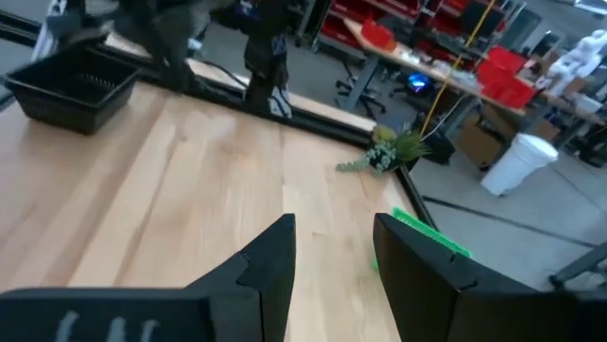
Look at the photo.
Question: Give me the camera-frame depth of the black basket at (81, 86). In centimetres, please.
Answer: ~52cm

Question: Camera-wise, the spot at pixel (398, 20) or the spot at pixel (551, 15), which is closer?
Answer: The spot at pixel (398, 20)

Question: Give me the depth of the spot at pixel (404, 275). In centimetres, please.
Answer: ~8cm

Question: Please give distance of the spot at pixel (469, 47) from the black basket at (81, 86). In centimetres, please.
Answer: ~371cm

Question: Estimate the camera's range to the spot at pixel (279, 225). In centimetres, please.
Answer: ~9cm

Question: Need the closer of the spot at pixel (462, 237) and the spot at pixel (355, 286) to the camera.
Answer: The spot at pixel (355, 286)

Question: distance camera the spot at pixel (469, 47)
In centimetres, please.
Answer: ~329cm

